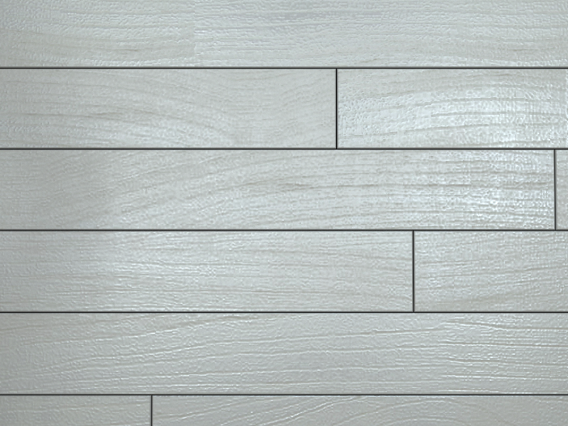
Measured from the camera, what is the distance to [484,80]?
1153mm

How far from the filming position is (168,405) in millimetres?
1137

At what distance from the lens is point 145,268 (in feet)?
3.77

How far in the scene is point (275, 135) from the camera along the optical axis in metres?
1.16

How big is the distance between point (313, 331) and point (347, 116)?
1.14 ft

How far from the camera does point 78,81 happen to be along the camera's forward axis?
1167 mm

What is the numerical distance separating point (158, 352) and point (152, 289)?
3.9 inches

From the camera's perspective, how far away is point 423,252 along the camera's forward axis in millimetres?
1141

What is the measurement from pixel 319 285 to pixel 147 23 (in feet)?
1.66

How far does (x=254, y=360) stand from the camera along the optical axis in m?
1.14

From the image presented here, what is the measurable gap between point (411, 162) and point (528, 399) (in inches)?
16.6

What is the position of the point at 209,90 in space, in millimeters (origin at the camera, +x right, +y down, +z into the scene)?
(-120, -198, 1161)

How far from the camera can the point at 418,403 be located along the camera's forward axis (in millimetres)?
1128

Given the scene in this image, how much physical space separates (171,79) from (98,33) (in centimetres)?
14

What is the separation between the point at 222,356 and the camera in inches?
44.8

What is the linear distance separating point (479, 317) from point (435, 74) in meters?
0.40

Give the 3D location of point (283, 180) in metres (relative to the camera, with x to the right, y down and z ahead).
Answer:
(0.00, -0.05, 1.15)

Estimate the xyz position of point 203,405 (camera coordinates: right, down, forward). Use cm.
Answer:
(-13, 31, 114)
